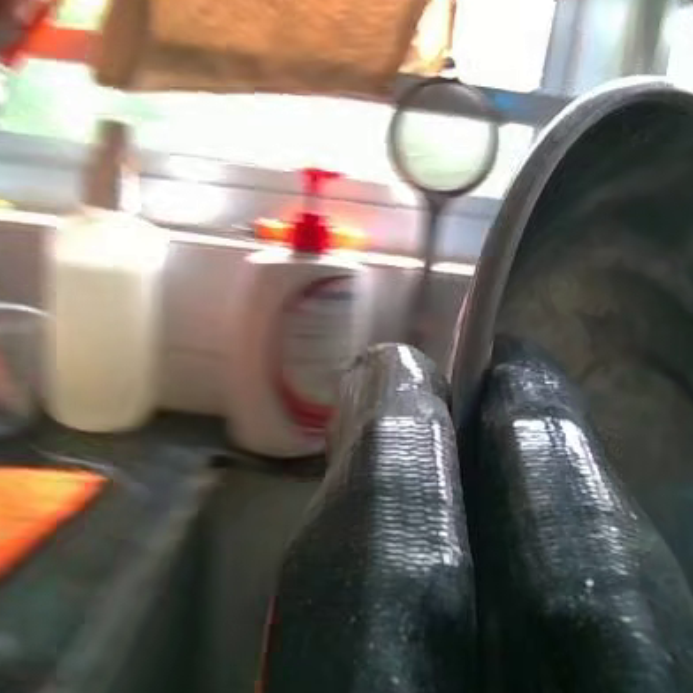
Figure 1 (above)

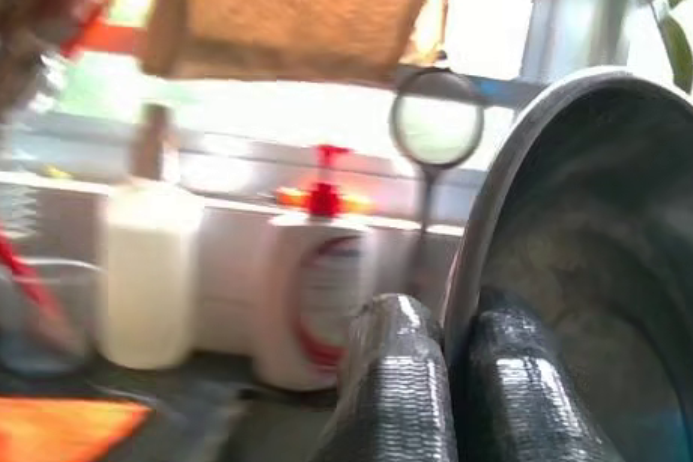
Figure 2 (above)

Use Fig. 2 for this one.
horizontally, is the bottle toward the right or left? left
